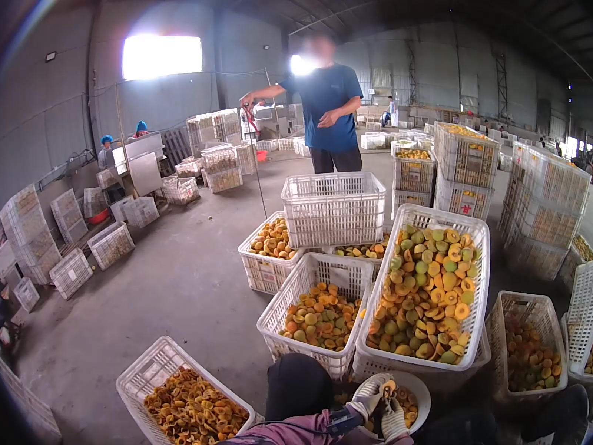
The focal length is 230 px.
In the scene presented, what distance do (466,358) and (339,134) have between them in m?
1.404

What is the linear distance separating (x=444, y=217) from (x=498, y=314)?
521 mm

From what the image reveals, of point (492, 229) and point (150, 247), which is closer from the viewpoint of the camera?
point (492, 229)

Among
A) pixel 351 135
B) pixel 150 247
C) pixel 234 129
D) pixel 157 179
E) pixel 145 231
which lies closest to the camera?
pixel 351 135

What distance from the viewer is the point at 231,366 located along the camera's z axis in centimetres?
86.9

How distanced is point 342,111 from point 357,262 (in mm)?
871

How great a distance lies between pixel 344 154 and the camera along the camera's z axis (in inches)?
58.28

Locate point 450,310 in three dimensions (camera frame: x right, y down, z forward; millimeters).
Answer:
(526, 304, 610)

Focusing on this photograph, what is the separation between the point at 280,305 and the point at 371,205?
626 millimetres

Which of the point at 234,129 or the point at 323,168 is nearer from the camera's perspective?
the point at 323,168

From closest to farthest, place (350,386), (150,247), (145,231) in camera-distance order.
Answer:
(350,386) → (150,247) → (145,231)

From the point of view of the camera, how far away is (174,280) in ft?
5.003

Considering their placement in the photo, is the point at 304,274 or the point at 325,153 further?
the point at 325,153

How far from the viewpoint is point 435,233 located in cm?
69.3

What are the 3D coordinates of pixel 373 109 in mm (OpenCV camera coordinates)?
(3598, -5523, 9562)

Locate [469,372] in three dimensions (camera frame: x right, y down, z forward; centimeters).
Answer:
(60.0, 53.4, 49.4)

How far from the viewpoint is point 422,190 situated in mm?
1625

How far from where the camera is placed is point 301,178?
4.412ft

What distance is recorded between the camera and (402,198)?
174.7cm

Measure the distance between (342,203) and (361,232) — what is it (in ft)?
0.627

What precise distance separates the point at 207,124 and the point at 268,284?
12.821ft

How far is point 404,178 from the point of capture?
1.640 m

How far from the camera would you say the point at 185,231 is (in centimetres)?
221.8
